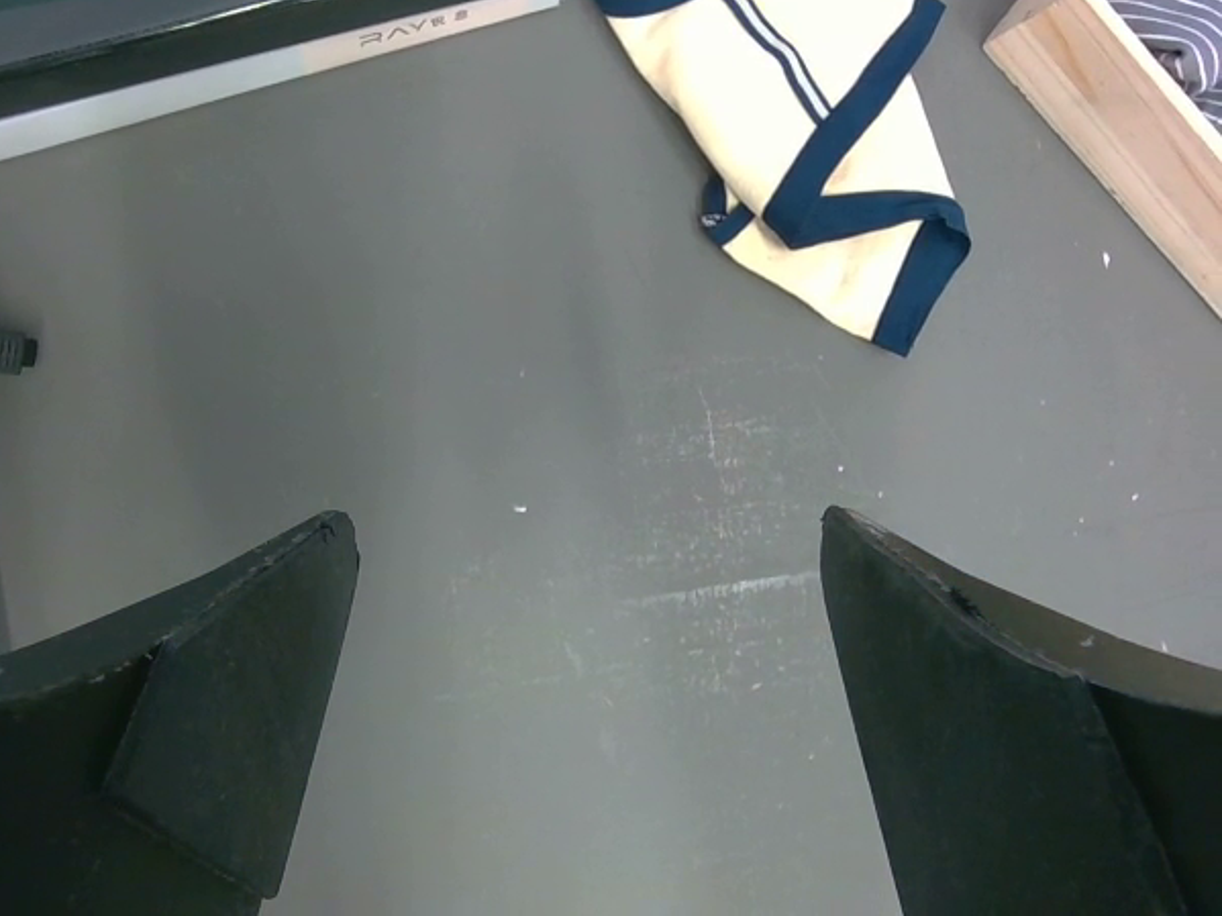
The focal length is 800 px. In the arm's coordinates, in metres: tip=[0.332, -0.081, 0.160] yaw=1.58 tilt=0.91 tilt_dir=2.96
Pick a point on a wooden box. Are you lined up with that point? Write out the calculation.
Wooden box: pixel (1065, 47)
Spot straight below the gripper: (495, 485)
Offset right in the picture ≈ 0.214 m
Offset up in the picture ≈ 0.166 m
Picture right, in the arm's axes = (cos(yaw), sin(yaw)) = (cos(1.58), sin(1.58)) = (-0.009, 1.000)
Picture up, in the arm's axes = (-sin(yaw), cos(yaw)) = (-1.000, -0.009)
Move = offset right * picture right + offset up * picture up = 0.214 * (-0.009, 1.000) + 0.166 * (-1.000, -0.009) = (-0.168, 0.213) m
Goal = tip + move = (0.332, -0.081) + (-0.168, 0.213) = (0.164, 0.132) m
Length of the move = sqrt((-0.168)^2 + 0.213^2) = 0.271 m
Lined up (within 0.02 m)? 0.271 >= 0.02, so no
